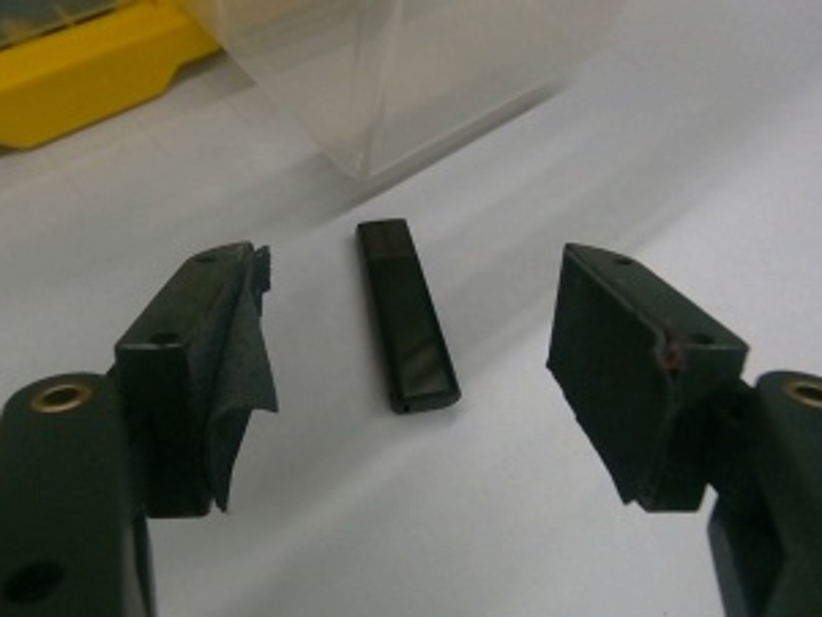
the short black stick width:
1.6 cm
